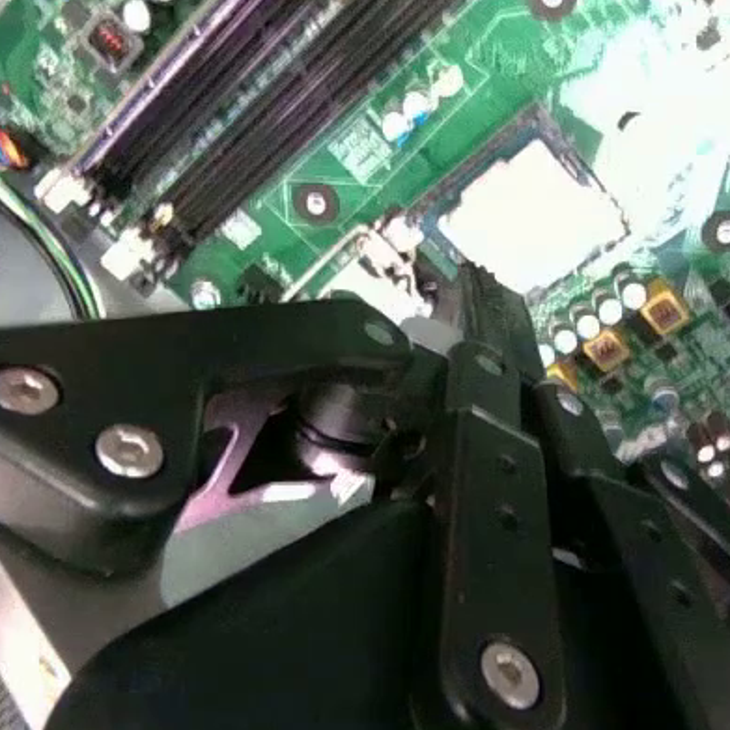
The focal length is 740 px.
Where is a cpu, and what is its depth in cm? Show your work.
Position in the image: (531, 215)
Opposite edges: (484, 173), (578, 267)
Apparent size = √((578 - 484)² + (267 - 173)²) = 133 px
Physical size ≈ 3.5 cm
Distance from the camera = focal length · physical size / apparent size = 740 · 3.5 / 133 = 19.5 cm
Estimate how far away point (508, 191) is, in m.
0.181
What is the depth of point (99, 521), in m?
0.068
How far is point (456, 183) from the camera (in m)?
0.183
